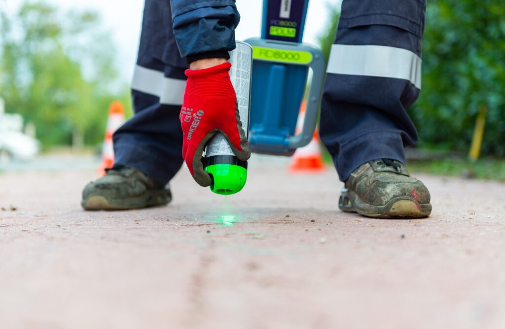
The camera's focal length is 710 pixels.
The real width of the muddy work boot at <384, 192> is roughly 0.11 metres.
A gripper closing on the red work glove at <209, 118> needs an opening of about 0.11 metres.
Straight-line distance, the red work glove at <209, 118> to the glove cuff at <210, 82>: 0.06 metres.
